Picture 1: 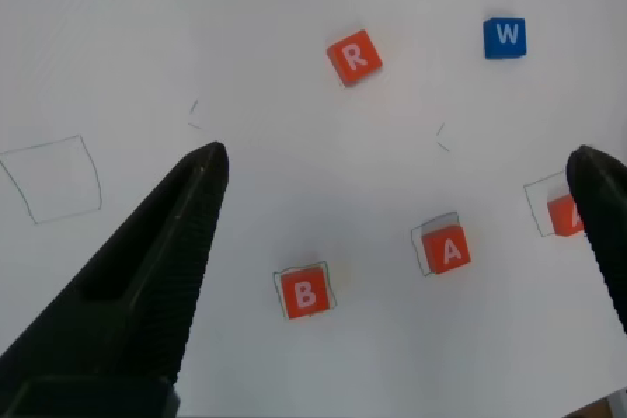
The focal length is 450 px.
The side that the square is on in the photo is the left.
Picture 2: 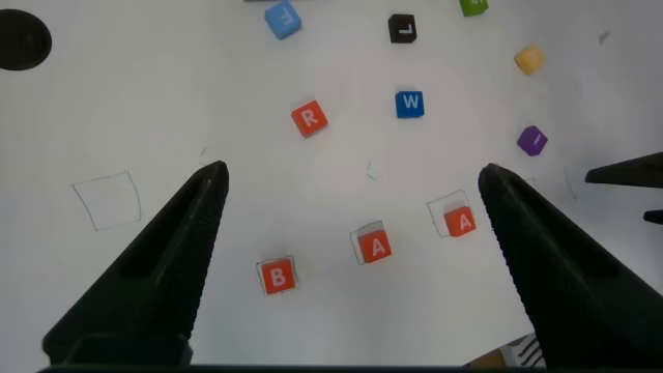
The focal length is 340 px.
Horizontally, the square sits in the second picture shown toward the left.
